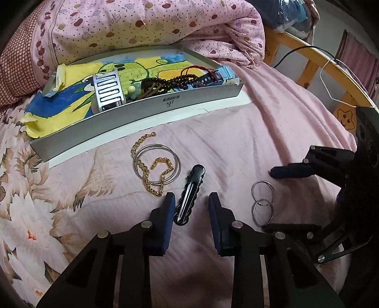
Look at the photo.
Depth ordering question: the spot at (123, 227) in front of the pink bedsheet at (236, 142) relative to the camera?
Yes
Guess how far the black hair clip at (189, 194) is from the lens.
12.1 cm
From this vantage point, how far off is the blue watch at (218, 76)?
19.9 cm
